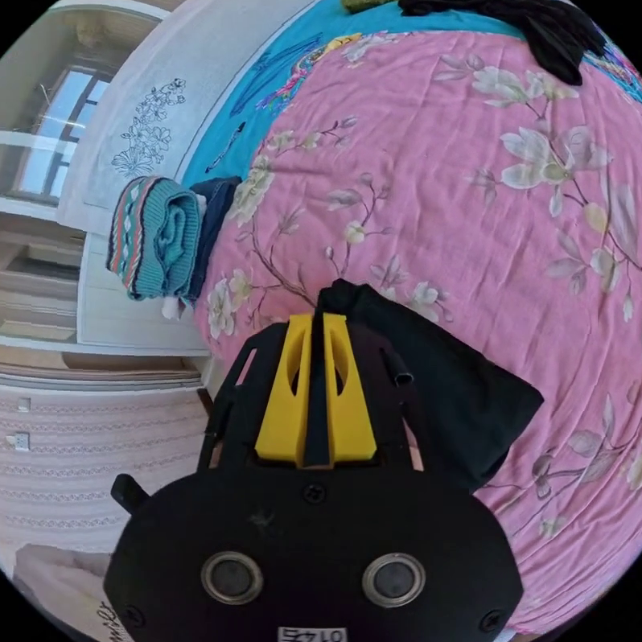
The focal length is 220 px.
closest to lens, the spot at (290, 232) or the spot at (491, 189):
spot at (491, 189)
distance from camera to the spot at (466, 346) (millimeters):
170
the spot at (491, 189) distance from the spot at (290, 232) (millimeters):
252
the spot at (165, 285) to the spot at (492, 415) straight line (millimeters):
535
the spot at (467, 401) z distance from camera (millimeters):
157
